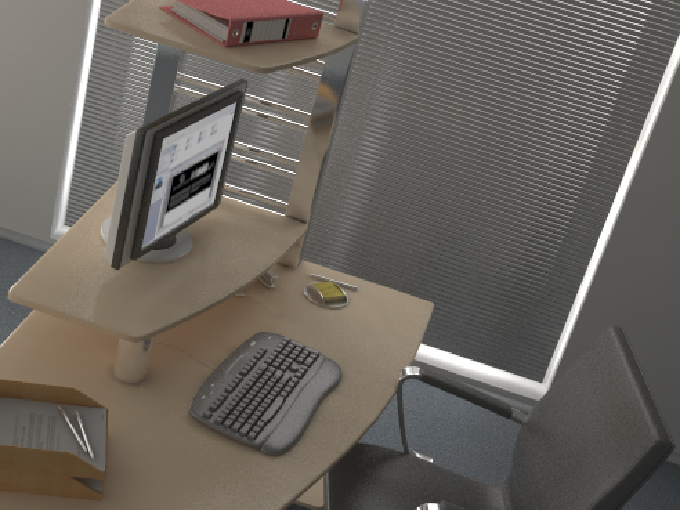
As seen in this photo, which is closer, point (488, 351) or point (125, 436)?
point (125, 436)

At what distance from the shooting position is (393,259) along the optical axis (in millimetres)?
4574

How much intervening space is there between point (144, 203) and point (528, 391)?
219 cm

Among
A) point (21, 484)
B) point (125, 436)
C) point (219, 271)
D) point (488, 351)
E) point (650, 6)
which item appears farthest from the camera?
point (488, 351)

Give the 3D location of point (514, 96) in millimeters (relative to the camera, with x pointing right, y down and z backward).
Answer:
(598, -545, -4216)

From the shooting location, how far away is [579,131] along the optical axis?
422 centimetres

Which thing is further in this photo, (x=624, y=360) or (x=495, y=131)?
(x=495, y=131)

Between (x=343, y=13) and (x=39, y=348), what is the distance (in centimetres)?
118

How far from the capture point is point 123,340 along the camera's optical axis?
2.87 metres

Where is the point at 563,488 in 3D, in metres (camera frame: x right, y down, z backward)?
(0.52, 0.55, -2.92)

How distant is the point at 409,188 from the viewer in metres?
4.44

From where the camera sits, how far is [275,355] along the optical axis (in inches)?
123

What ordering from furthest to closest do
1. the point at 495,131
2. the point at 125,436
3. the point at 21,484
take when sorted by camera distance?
the point at 495,131
the point at 125,436
the point at 21,484

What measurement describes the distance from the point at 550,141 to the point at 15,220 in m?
2.08

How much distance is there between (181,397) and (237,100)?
31.2 inches

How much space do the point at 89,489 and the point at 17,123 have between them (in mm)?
2378

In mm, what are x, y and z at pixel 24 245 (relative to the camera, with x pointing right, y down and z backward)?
(-1240, -38, -4767)

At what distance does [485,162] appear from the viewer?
4.34 metres

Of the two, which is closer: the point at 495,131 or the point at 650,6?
the point at 650,6

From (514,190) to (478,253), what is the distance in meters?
0.28

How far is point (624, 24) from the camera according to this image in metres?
4.04

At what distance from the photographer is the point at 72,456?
2.48m

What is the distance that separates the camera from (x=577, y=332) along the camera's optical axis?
176 inches
